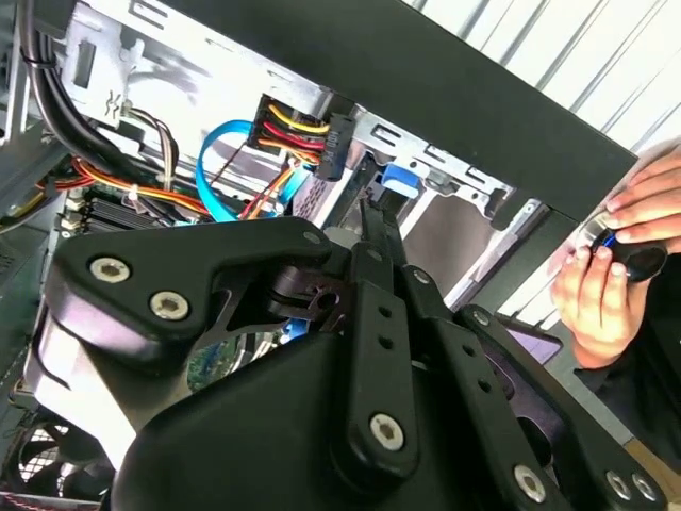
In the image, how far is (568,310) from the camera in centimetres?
44.6

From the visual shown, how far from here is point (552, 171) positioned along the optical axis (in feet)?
0.583

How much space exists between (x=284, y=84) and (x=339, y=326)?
9.7 centimetres

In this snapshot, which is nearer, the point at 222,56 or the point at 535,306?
the point at 222,56

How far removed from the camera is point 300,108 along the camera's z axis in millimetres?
157

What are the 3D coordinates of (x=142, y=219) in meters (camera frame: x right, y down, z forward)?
(-0.160, -0.027, 0.340)

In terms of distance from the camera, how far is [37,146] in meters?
0.245

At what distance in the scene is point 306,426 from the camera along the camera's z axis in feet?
0.223

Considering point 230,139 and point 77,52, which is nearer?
point 77,52

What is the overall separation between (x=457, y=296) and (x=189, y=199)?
0.169m

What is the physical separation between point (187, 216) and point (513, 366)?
0.244m

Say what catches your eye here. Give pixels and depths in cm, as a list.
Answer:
- blue bracket [396, 181]: 18.4 cm

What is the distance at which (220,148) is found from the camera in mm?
336

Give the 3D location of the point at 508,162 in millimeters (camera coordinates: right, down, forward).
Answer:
(70, -38, 173)

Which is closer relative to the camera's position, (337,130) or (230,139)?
(337,130)

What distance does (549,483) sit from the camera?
6.8cm

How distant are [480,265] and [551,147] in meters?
0.066

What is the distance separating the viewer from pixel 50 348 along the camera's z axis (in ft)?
0.238
